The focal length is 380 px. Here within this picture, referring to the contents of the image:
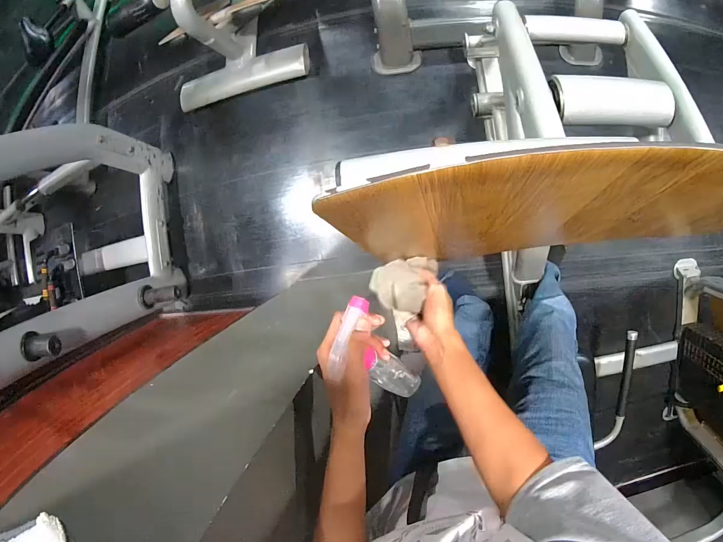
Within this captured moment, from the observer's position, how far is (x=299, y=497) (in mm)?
388

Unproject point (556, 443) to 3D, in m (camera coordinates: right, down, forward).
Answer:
(0.260, 0.241, 0.428)

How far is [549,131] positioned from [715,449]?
133.7cm

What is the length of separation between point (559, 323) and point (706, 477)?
104.2 centimetres

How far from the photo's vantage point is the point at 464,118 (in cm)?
109.6

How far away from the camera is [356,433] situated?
36.4cm

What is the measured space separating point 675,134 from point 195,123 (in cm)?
138.6

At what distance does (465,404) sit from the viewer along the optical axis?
1.275 feet

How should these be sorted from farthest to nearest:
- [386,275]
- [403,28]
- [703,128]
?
1. [403,28]
2. [386,275]
3. [703,128]

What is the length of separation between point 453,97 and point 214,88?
80.4 centimetres

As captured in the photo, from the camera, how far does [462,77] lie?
3.430ft

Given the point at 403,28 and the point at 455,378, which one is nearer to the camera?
the point at 455,378

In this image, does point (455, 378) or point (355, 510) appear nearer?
point (355, 510)

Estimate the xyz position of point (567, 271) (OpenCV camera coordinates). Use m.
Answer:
(0.654, -0.004, 1.072)

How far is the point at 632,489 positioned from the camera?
1039 mm

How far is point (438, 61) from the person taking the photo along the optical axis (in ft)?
3.402

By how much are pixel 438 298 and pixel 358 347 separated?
0.166 metres

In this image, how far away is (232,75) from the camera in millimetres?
1094

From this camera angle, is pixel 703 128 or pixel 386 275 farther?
pixel 386 275

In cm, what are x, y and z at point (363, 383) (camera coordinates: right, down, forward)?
(0.0, 11.3, 36.7)

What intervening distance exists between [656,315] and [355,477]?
1.220m

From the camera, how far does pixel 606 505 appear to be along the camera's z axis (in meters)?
0.218

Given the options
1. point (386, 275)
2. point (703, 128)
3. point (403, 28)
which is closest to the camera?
point (703, 128)
